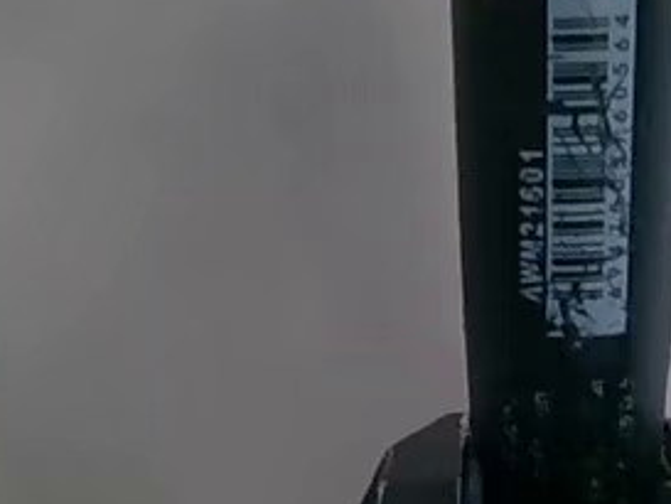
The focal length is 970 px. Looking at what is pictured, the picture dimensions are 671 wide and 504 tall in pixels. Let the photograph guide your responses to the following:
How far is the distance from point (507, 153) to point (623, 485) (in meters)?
0.027

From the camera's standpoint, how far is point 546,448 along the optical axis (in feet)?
0.238

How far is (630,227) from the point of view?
0.068 meters

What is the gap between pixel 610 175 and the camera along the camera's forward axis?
6.7 cm

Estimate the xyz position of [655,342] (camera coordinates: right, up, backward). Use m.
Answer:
(0.024, -0.007, -0.072)

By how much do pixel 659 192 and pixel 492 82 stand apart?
1.4 cm

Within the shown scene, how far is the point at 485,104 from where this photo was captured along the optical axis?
69 millimetres

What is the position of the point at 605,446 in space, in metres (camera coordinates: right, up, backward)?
(0.021, -0.015, -0.072)

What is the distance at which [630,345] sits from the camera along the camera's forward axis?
0.070 m

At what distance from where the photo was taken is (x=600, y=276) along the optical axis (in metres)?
0.069

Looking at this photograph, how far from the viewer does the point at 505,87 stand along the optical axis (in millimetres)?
68

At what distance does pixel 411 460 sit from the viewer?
0.256ft

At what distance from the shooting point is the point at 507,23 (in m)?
0.068

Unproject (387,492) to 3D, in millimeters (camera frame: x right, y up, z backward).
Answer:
(4, -19, -74)
